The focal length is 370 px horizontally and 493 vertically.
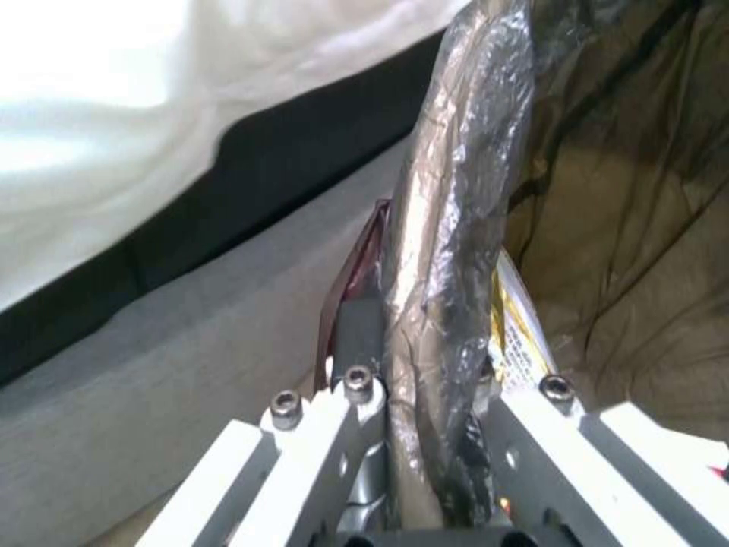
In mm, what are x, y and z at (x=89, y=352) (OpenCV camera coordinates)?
(-207, 43, 277)

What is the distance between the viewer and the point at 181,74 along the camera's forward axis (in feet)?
0.58

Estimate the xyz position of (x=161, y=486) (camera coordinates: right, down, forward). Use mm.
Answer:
(-208, 164, 379)

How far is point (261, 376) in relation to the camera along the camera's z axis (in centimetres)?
41.0

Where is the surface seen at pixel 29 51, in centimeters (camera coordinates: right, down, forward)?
(-12.1, -6.1, 13.2)

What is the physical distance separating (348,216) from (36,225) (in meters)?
0.29

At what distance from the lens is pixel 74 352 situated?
274 mm

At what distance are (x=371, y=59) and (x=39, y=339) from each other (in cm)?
29.2

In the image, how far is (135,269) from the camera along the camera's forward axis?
285 millimetres

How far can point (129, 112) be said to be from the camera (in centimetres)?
16.5

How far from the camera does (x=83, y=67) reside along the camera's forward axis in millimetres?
145

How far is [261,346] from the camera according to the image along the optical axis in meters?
0.38

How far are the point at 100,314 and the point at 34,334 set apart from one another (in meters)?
0.04

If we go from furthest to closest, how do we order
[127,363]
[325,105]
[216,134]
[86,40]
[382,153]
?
[382,153], [325,105], [127,363], [216,134], [86,40]

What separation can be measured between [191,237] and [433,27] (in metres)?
0.27

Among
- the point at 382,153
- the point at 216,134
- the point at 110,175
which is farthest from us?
the point at 382,153

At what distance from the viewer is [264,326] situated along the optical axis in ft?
1.22

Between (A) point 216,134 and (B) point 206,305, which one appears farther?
(B) point 206,305

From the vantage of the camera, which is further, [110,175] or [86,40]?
[110,175]

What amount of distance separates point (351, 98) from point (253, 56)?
0.16 metres

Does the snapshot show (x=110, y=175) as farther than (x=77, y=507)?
No

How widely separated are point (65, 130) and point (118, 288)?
15.7 cm

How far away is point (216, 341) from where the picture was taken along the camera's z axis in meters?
0.33
